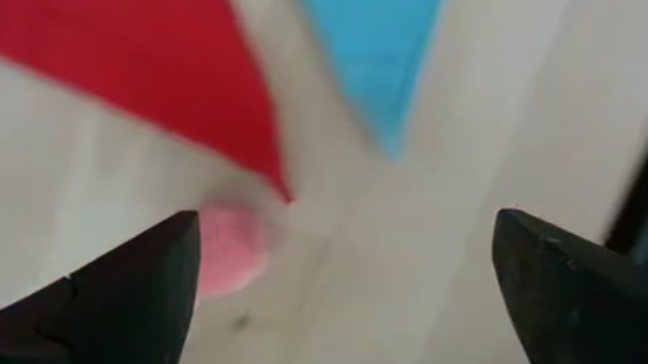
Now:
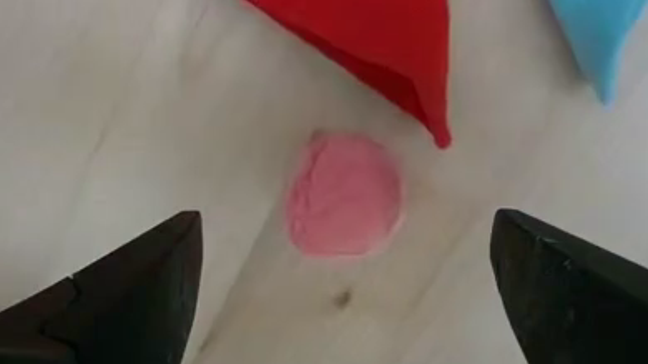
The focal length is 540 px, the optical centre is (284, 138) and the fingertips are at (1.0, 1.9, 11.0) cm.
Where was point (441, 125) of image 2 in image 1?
[281, 188]
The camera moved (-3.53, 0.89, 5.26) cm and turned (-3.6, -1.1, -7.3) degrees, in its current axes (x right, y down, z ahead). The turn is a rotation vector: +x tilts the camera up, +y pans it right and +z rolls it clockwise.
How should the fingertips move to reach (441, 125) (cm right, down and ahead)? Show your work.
Same point in image 1: (281, 188)
Lens distortion: small
With the camera's turn undone = (281, 188) rotated by (3.6, 1.1, 7.3) degrees = (287, 154)
Disparity in x = 287 - 441 = -154 px
Pixels from centre = 287 - 284 = 3 px
Depth = (focal length · move right - pixels from centre · move ahead) / disparity = (540 · (-3.53) - 3 · 5.26) / (-154) = (-1906.2 - 15.78) / (-154) = -1921.98 / (-154) = 12.5 cm
Right of the camera = (x - centre x) · depth / focal length = (441 - 284) · 12.5 / 540 = 3.6 cm
Down from the camera = (y - centre y) · depth / focal length = (125 - 138) · 12.5 / 540 = -0.3 cm
Offset = (right, down, depth) - fingertips = (3.6, -0.3, 12.5) - (1.0, 1.9, 11.0) = (2.6, -2.2, 1.5) cm
Between the fingers? no
